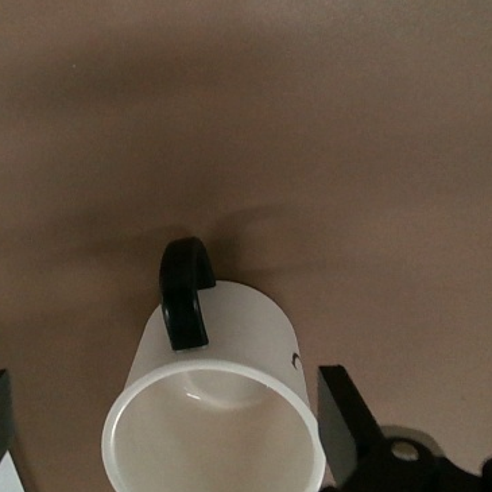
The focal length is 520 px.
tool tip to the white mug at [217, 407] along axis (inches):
5.3
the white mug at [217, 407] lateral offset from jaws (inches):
right by 0.9
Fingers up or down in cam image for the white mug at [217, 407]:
down
